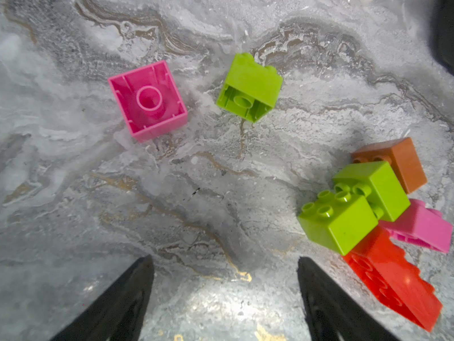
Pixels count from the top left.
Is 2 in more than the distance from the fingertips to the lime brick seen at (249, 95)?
no

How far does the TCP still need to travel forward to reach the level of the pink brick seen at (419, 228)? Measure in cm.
The pink brick seen at (419, 228): 3 cm.

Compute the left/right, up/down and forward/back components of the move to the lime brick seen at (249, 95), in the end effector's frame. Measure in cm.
The gripper should go 1 cm right, 7 cm up and 5 cm forward.

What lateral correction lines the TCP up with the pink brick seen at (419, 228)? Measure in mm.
That's 127 mm right.

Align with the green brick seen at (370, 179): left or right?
The answer is right.

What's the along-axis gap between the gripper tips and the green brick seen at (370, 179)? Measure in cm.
It's 4 cm.

